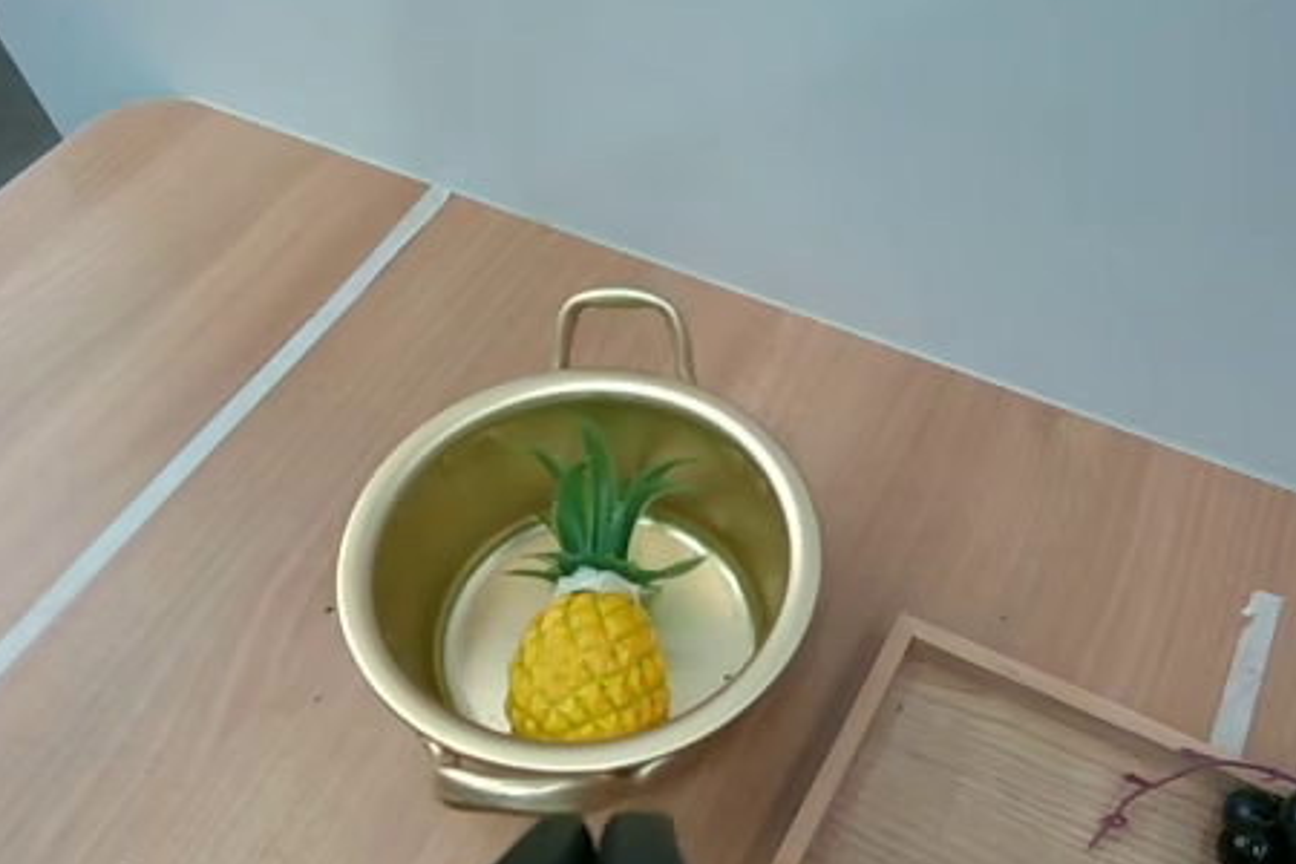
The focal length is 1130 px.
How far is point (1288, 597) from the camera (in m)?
0.458
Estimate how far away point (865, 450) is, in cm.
50.2
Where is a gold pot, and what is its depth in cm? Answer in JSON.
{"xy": [436, 606], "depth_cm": 43.8}
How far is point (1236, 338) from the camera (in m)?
0.442
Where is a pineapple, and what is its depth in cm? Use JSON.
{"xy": [588, 675], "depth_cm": 37.3}
